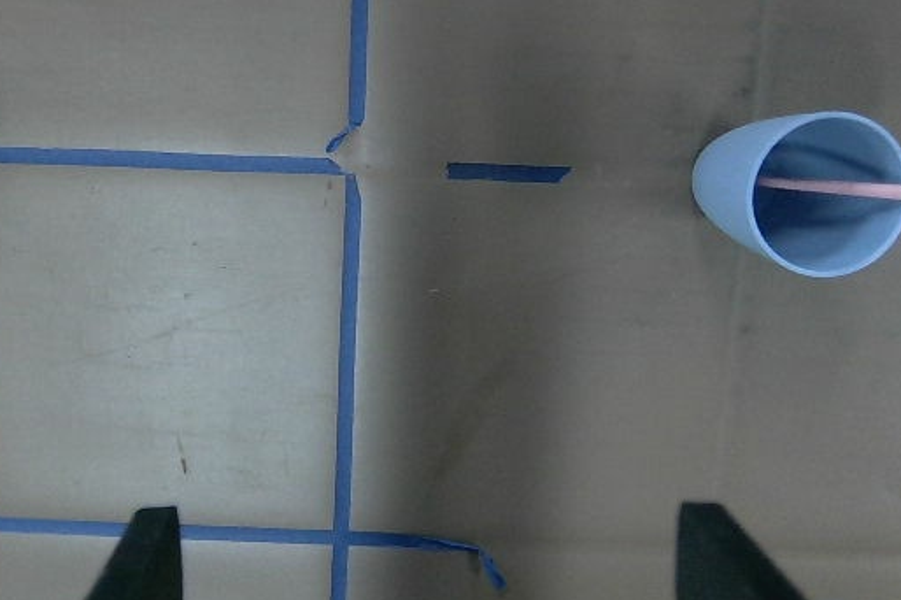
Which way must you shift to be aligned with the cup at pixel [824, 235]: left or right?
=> right
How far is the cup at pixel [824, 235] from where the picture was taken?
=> about 43.4 centimeters
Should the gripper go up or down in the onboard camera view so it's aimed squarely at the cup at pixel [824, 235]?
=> up
